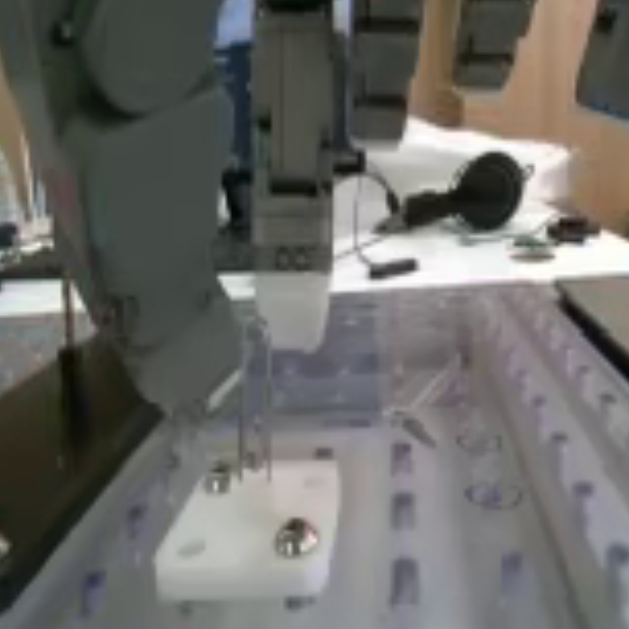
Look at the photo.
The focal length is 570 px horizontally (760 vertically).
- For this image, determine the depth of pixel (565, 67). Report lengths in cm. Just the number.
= 231
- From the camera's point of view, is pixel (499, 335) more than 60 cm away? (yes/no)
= No.
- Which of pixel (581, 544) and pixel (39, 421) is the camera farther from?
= pixel (39, 421)
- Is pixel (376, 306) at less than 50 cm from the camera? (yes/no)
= Yes.
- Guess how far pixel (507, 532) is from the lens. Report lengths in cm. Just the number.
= 14
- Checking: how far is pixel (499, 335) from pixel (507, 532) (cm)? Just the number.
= 14
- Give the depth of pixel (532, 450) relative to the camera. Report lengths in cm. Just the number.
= 17
